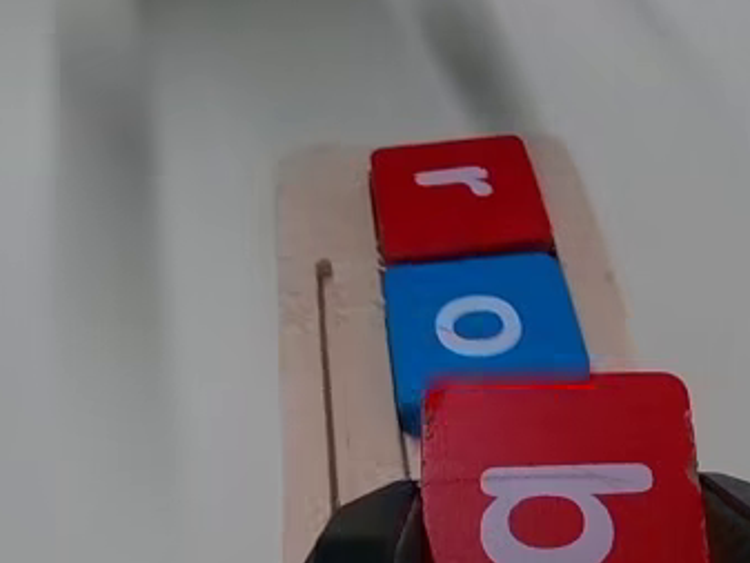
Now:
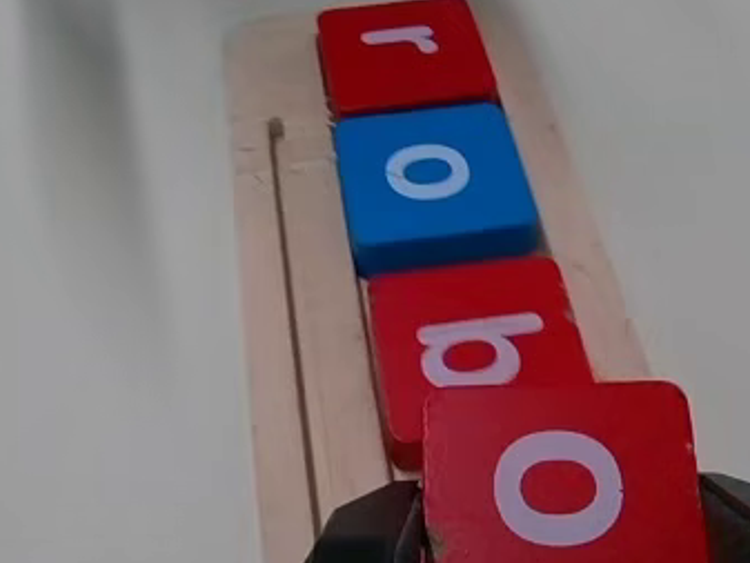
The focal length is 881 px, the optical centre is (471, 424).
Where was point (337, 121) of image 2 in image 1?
[387, 266]
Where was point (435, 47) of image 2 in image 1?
[489, 190]
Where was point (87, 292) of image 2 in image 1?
[126, 437]
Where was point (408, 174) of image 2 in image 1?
[458, 328]
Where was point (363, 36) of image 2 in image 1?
[417, 177]
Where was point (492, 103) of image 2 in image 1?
[547, 251]
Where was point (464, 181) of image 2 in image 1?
[515, 337]
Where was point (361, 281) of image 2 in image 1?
[405, 438]
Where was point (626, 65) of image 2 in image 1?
[684, 206]
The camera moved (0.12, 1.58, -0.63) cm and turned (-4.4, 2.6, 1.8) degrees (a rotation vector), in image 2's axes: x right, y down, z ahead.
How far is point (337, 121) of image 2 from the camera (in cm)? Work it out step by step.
Same point in image 1: (387, 266)
Lens distortion: small
Without the rotation = (387, 266) rotated by (4.4, -2.6, -1.8) degrees = (339, 197)
Disparity in y = 197 - 121 = 76 px
Pixels from centre = 197 - 424 = -227 px
Depth = (focal length × move down - pixels from centre × move ahead) / disparity = (881 × 1.58 - (-227) × (-0.63)) / 76 = (1391.98 - 143.01) / 76 = 1248.97 / 76 = 16.4 cm
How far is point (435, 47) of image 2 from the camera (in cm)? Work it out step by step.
Same point in image 1: (489, 190)
Lens distortion: small
Without the rotation = (489, 190) rotated by (4.4, -2.6, -1.8) degrees = (440, 116)
Disparity in y = 116 - 47 = 69 px
Pixels from centre = 116 - 424 = -308 px
Depth = (focal length × move down - pixels from centre × move ahead) / disparity = (881 × 1.58 - (-308) × (-0.63)) / 69 = (1391.98 - 194.04) / 69 = 1197.94 / 69 = 17.4 cm
